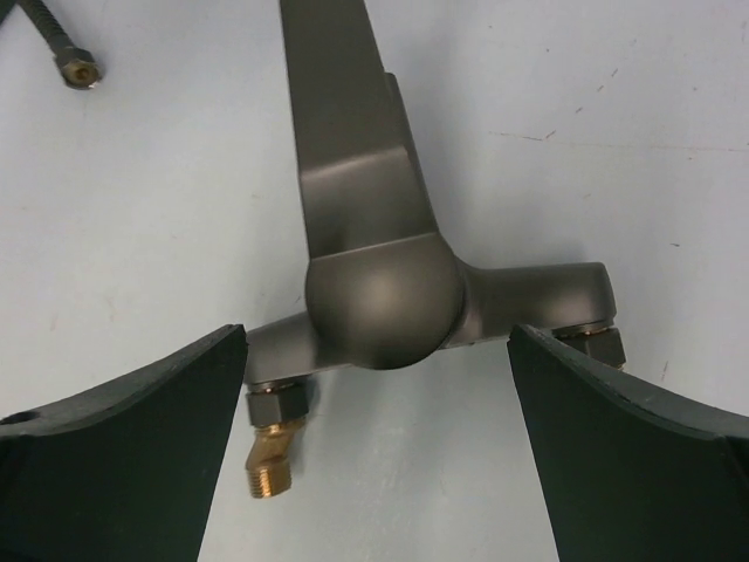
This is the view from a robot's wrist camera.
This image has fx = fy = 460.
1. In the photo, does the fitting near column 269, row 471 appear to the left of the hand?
yep
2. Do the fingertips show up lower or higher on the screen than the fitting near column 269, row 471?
higher
